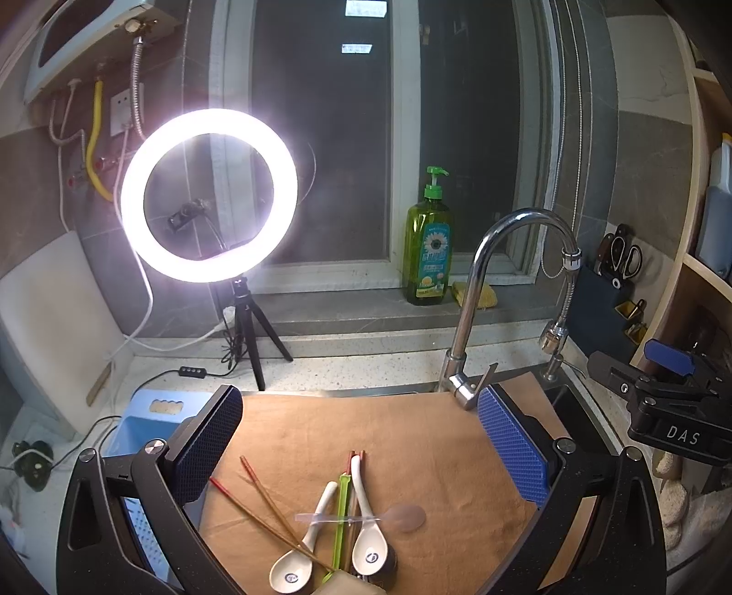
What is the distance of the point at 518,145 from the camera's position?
546 mm

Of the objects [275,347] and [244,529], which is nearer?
[244,529]

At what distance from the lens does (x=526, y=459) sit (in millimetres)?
67

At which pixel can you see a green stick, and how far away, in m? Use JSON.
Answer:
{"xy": [343, 497], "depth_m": 0.285}

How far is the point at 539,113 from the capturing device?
49.2cm

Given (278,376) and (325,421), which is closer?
(325,421)

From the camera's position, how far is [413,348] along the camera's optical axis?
59.1cm

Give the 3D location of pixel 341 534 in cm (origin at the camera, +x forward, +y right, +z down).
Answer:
(24.2, -2.2, 26.4)

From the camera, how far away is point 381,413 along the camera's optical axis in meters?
0.41

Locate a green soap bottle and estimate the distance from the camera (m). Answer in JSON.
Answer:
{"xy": [428, 256], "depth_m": 0.534}

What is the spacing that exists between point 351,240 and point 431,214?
19.9 centimetres

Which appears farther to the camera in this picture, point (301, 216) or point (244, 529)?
point (301, 216)

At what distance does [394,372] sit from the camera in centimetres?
54.7

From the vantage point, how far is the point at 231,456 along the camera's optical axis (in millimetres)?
329

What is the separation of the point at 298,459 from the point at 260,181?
519mm

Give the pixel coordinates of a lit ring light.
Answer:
[208,197]

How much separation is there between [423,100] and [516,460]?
0.63 m

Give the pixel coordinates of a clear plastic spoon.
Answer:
(403,518)

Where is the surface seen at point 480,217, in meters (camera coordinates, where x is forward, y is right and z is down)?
(0.643, 0.300, -0.218)

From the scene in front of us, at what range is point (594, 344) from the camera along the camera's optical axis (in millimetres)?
493

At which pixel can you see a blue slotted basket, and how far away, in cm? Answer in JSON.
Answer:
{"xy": [147, 430], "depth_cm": 32.7}

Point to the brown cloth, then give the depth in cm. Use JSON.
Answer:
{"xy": [435, 440], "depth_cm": 36.1}

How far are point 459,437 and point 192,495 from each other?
38.0 centimetres
